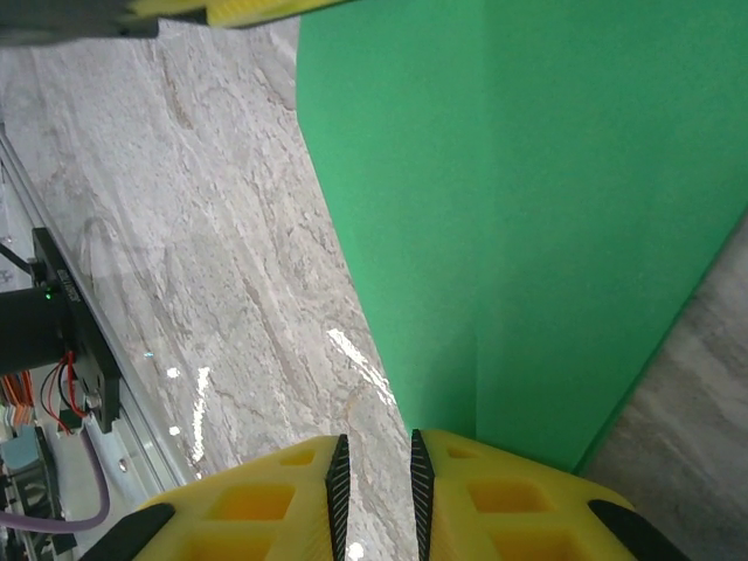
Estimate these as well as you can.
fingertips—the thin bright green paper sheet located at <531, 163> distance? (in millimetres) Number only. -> 63
